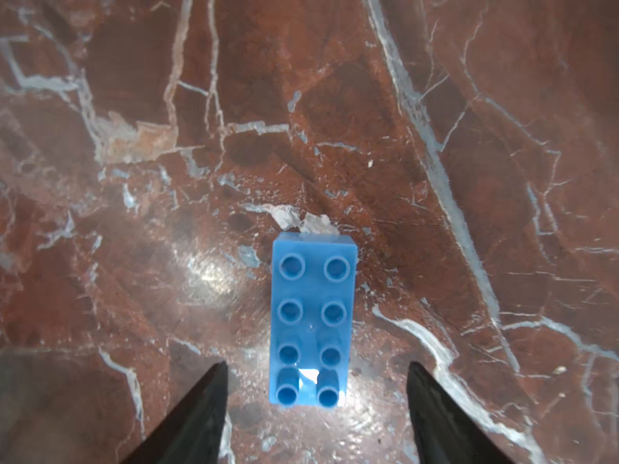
viewer distance to the blue lego at (313, 321):
4.0 inches
viewer distance to point (221, 334):
4.9 inches
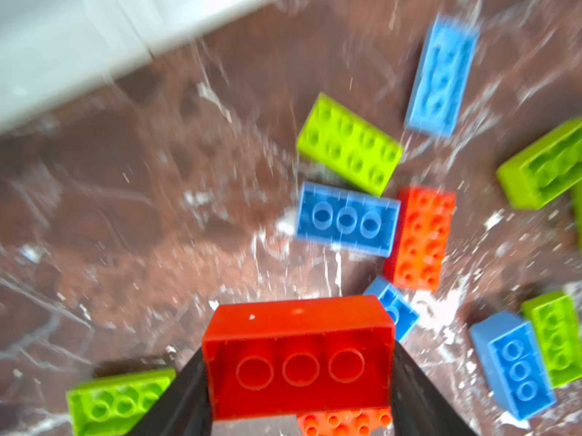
viewer distance to the red lego at (298, 359):
3.4 inches
viewer distance to point (101, 14):
4.8 inches
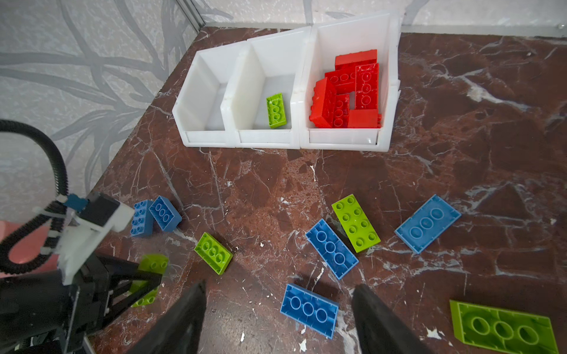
viewer distance to the single green lego at (276, 110):
14.6 inches
viewer distance to the loose blue lego at (308, 309):
9.4 inches
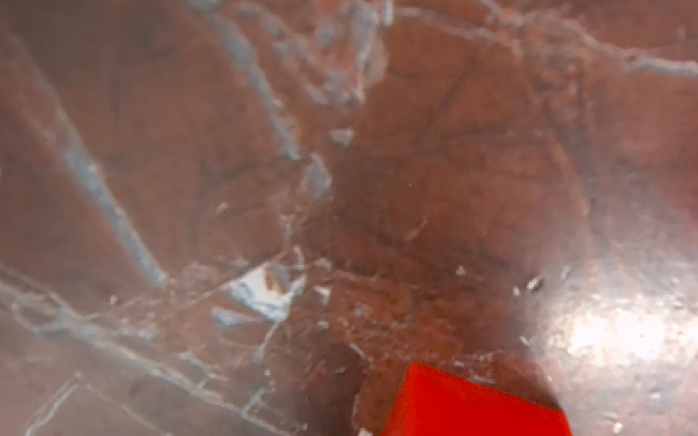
viewer distance to point (427, 202):
2.8 inches
viewer distance to point (192, 71):
2.8 inches
